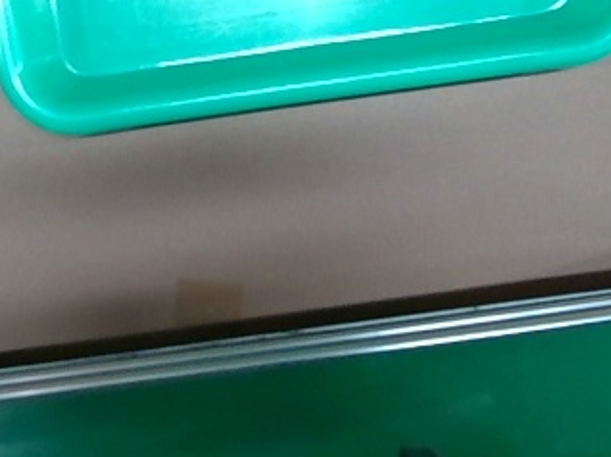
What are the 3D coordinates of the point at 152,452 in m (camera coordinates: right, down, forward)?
(-0.056, 0.081, 0.269)

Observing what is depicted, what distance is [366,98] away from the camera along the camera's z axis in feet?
1.024

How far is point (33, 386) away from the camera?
0.267 meters

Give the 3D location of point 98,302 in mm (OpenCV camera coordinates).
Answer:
(-93, 33, 327)

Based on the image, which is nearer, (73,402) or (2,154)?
(73,402)

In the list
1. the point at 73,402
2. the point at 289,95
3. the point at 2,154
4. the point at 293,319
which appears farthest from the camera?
the point at 293,319

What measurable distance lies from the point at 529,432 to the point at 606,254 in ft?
0.323

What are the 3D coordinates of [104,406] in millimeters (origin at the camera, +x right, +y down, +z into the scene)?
(-72, 64, 263)

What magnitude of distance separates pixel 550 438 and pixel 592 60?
14.3cm

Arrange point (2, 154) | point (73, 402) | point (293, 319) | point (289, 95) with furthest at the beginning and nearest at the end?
point (293, 319)
point (2, 154)
point (289, 95)
point (73, 402)

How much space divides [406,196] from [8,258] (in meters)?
0.176

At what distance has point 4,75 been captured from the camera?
0.278 metres

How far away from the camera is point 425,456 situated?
0.144 metres

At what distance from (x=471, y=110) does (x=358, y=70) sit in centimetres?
5.7

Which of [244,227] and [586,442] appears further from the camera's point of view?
[244,227]

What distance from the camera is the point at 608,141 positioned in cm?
32.3

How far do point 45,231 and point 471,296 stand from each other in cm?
19.0

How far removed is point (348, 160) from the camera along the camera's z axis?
0.318 metres

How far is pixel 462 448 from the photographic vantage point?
0.277m

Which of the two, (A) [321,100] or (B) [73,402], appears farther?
(A) [321,100]

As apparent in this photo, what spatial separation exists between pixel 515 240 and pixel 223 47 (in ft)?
0.493

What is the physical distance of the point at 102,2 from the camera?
29.5 centimetres

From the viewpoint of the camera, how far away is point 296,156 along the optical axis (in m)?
0.316
